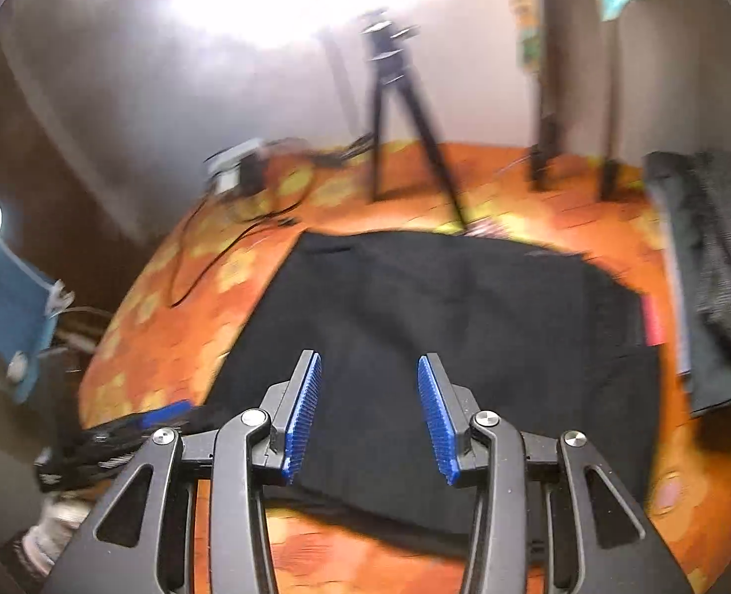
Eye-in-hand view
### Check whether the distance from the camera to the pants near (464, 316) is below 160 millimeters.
no

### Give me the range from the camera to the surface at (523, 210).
289 millimeters

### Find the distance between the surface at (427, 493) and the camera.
154 millimeters

